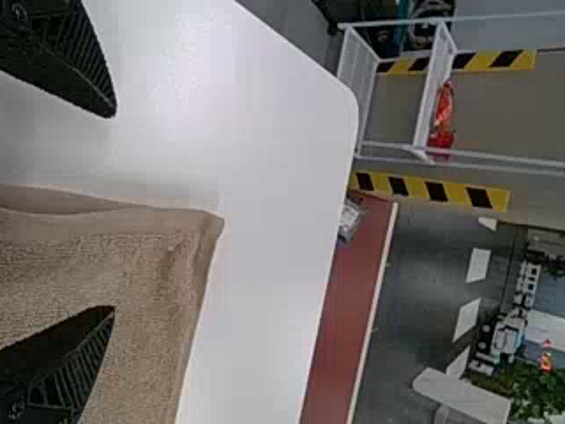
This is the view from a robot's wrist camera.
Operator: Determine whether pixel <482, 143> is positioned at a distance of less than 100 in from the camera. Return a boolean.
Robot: true
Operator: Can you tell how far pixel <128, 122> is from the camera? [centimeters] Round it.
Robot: 22 cm
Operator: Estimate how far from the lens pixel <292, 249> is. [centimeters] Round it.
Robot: 37 cm
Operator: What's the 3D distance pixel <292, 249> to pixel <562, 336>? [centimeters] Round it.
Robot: 1404 cm
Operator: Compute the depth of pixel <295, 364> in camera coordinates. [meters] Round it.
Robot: 0.41 m
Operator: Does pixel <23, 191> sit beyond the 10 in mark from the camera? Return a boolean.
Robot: false
